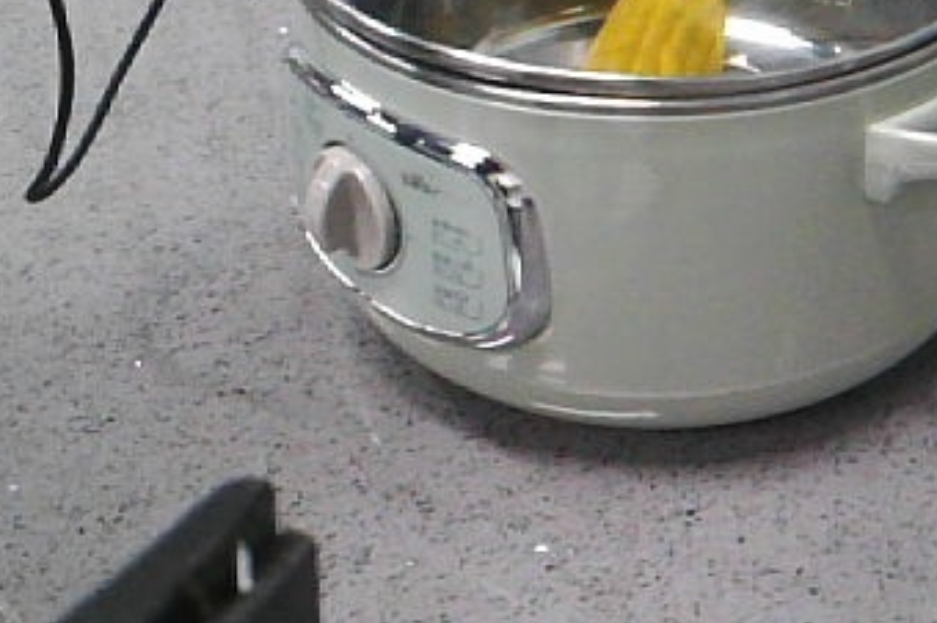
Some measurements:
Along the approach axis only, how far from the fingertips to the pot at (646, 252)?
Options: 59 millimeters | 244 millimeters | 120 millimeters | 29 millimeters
244 millimeters
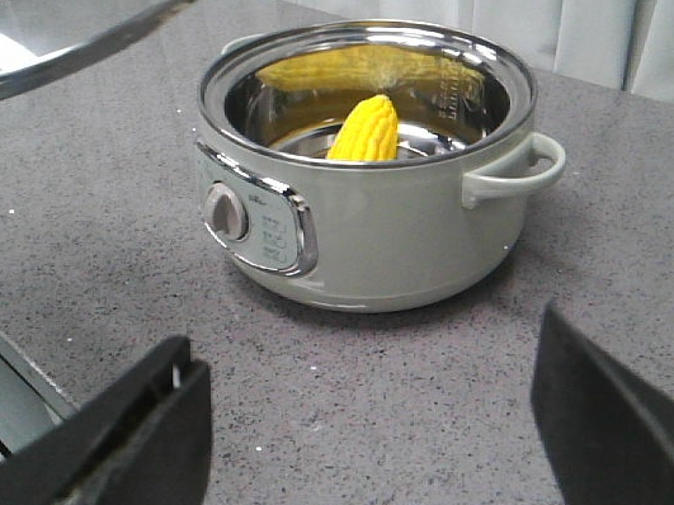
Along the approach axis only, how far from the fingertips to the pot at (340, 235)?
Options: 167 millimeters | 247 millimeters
247 millimeters
